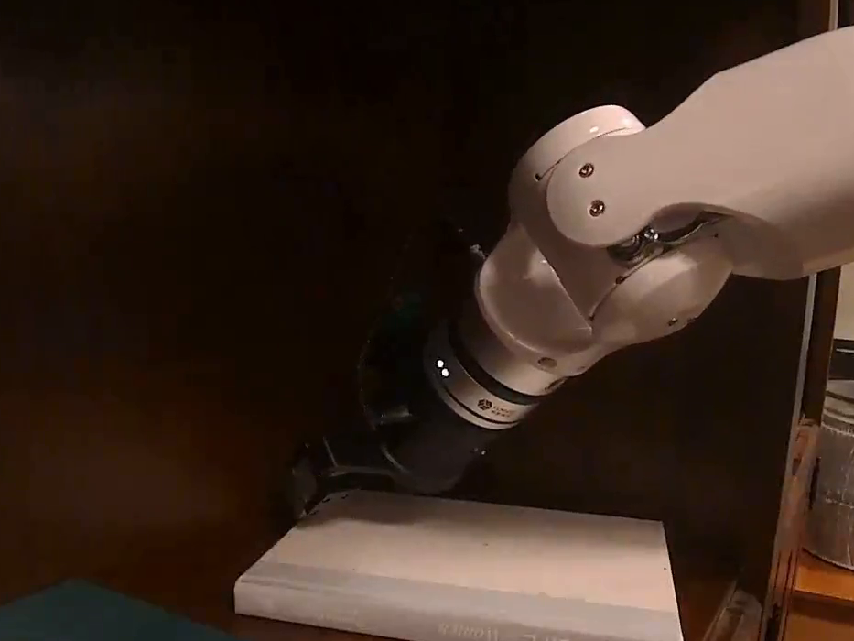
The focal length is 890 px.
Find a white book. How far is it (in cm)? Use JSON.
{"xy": [392, 564], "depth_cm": 52.3}
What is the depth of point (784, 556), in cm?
63.8
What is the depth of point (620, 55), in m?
0.564
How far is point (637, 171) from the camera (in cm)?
38.0
